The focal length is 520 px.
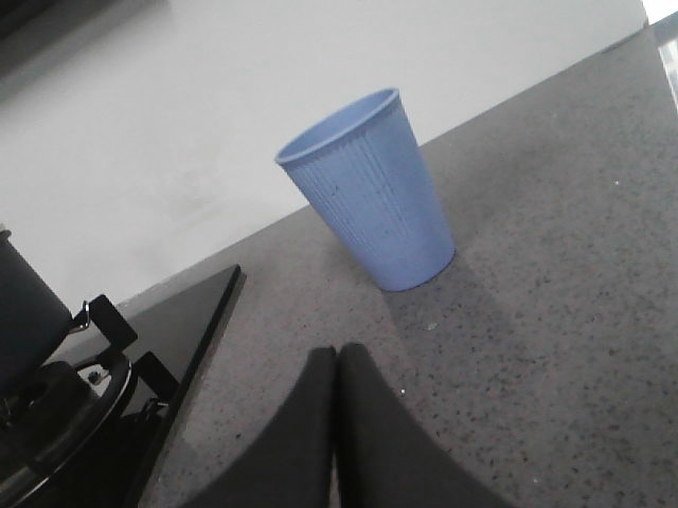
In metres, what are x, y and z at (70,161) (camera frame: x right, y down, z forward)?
(-0.306, -0.092, 0.587)

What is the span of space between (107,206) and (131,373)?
0.871 feet

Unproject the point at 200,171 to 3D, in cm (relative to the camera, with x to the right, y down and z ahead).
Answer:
(-16.3, -8.1, 59.6)

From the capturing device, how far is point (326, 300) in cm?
36.0

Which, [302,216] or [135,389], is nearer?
[135,389]

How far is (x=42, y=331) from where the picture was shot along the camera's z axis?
35.7 cm

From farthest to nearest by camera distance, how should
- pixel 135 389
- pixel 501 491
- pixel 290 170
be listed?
pixel 135 389, pixel 290 170, pixel 501 491

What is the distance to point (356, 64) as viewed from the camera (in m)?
0.558

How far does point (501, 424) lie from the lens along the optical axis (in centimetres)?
19.4

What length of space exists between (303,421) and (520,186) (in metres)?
0.318

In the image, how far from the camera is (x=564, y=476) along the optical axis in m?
0.165

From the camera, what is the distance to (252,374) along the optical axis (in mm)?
326

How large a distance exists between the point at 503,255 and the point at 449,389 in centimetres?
9.9

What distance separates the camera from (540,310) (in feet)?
0.778

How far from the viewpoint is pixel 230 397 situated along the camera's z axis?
0.316 m

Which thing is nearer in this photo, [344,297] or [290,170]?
[290,170]

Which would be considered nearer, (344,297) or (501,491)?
(501,491)

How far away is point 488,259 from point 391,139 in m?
0.090

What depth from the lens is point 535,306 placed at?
0.792 ft

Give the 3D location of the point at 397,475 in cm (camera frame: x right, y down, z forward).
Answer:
(0.6, 2.7, 6.2)

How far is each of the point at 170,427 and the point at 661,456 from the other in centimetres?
26.4

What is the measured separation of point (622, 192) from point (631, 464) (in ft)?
0.568

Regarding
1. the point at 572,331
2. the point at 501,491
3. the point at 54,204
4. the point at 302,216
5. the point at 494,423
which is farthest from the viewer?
the point at 54,204
